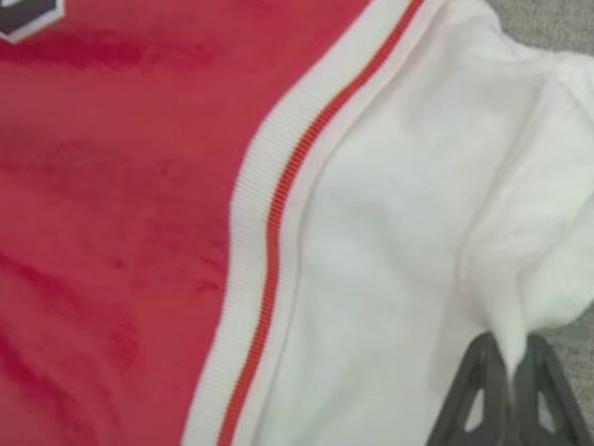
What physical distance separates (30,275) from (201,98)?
0.068m

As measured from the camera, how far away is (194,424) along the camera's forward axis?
16.0cm

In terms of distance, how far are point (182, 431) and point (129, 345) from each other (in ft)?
0.090

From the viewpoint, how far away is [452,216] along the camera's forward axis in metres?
0.137

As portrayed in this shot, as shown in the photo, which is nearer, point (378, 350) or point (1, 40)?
point (378, 350)

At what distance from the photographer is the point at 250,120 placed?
0.168 meters

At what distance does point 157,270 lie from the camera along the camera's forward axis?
177 millimetres

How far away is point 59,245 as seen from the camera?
0.627 feet

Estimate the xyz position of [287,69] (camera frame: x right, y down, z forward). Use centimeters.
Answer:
(-0.2, -3.9, 16.9)

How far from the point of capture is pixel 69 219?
0.630 feet

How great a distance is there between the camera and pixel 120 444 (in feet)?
0.549

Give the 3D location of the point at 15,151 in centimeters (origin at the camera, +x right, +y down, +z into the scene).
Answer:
(-7.5, -1.8, 20.0)

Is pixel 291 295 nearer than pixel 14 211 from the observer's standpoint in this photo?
Yes

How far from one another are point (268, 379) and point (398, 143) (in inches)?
2.56

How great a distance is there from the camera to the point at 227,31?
182 mm

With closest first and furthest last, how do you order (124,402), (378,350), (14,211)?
(378,350) < (124,402) < (14,211)

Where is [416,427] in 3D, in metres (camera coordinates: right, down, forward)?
(0.026, 0.048, 0.139)

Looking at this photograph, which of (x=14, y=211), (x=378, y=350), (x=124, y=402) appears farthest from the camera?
(x=14, y=211)

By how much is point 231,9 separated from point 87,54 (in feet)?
0.139

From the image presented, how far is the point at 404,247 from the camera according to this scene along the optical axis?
144 millimetres

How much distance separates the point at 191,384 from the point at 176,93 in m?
0.077

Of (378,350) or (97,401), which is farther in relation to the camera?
(97,401)
